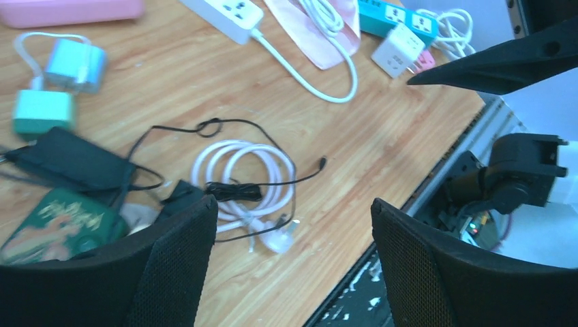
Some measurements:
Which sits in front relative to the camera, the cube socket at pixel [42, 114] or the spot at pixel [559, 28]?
the spot at pixel [559, 28]
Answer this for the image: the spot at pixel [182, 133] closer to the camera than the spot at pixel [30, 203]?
no
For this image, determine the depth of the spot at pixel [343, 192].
approx. 39.5 cm
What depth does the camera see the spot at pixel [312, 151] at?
approx. 39.8 cm
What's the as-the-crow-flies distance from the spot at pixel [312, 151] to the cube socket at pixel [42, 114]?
approx. 28.9 cm
